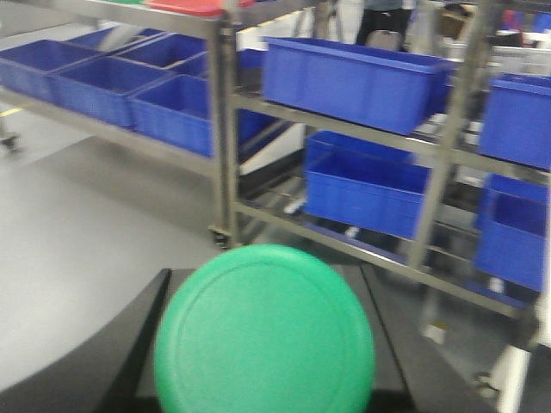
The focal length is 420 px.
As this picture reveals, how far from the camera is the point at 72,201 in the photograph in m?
1.939

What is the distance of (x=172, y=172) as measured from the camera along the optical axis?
7.055 feet

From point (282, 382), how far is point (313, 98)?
111.7cm

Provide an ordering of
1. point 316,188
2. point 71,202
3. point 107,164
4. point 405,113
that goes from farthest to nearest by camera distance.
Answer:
1. point 107,164
2. point 71,202
3. point 316,188
4. point 405,113

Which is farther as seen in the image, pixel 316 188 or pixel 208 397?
pixel 316 188

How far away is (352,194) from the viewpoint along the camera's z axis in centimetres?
138.0

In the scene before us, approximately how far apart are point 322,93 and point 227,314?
109.5 cm

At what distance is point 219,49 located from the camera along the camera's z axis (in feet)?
4.046

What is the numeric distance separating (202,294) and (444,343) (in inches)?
55.55

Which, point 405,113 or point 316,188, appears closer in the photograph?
point 405,113

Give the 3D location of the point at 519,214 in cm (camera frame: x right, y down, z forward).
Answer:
(81.2, 8.9, 137.4)

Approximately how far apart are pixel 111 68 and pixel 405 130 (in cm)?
149.9

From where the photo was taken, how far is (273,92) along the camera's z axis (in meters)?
1.211

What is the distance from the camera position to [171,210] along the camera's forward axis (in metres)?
1.886

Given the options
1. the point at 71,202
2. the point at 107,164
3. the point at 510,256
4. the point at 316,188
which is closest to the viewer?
the point at 510,256

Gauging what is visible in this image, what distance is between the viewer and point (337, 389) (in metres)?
0.069

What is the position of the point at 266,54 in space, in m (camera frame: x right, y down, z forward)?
(0.002, -0.364, 1.170)

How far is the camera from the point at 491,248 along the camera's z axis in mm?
1218

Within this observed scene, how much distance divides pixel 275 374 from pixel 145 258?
1651mm

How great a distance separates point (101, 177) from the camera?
6.930 ft

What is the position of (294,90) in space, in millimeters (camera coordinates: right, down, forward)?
(78, -265, 1172)

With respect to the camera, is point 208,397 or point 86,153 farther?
point 86,153
